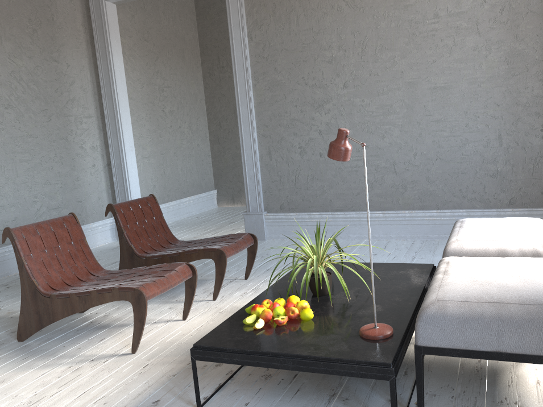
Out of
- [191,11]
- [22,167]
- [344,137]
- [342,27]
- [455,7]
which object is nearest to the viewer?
[344,137]

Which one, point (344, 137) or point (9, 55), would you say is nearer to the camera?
point (344, 137)

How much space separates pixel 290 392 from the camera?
2.21 meters

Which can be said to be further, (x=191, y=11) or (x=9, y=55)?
(x=191, y=11)

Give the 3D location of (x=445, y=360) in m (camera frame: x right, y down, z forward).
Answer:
(0.82, 0.74, 2.35)

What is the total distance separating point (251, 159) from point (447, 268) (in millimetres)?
3354

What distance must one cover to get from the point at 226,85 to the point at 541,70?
4918 mm

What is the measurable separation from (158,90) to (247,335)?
560 centimetres

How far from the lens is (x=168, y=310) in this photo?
3.48 metres

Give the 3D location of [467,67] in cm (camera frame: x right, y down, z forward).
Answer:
(172, -120, 435)

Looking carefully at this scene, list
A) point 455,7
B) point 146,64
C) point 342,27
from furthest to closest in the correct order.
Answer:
point 146,64 → point 342,27 → point 455,7

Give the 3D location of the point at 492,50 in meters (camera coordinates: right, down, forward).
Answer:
(1.91, -1.32, 4.24)

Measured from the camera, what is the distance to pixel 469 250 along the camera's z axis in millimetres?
2647

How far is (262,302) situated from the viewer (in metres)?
2.41

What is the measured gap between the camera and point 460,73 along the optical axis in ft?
14.4

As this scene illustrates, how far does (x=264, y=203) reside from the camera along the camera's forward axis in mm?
5395

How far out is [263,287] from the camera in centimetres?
375

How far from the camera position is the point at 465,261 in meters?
2.27

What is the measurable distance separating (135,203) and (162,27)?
409cm

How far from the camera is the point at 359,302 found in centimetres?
241

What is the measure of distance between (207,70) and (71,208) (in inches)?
136

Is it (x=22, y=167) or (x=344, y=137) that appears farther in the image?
(x=22, y=167)

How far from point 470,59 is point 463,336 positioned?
3.28 meters
